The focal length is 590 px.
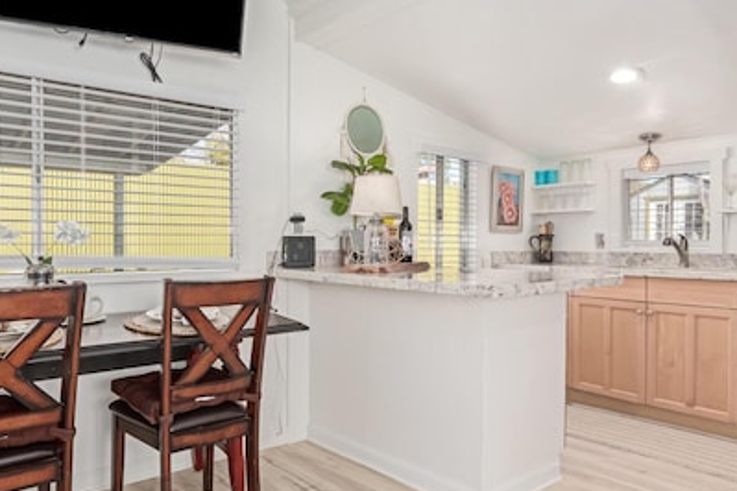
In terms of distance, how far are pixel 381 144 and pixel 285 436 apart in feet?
6.08

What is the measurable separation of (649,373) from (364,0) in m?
2.79

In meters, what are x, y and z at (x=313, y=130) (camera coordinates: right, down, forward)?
(-0.33, -0.68, 3.47)

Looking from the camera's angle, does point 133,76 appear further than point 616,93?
No

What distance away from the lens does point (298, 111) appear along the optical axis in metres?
3.40

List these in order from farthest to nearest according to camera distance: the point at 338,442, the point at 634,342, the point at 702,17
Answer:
the point at 634,342 → the point at 338,442 → the point at 702,17

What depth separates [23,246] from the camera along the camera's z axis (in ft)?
8.30

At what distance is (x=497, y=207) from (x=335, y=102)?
1.68 meters

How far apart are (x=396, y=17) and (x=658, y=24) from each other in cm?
122

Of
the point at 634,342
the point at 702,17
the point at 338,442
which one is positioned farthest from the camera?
the point at 634,342

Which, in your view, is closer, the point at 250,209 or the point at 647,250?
the point at 250,209

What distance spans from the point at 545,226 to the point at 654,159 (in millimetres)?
1044

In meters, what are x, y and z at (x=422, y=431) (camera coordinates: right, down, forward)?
(0.24, 0.85, 2.75)

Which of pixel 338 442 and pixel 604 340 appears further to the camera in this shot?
pixel 604 340

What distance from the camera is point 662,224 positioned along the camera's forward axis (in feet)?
14.2

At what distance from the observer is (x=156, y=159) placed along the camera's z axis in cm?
292

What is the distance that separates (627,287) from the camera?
3906 millimetres

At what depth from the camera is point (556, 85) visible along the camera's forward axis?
3548mm

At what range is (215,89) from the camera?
308 cm

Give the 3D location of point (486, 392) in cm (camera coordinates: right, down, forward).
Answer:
(48, 60, 249)

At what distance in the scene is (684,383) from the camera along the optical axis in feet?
12.0

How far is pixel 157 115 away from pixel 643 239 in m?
3.43

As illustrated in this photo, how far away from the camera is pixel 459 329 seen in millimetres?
2570
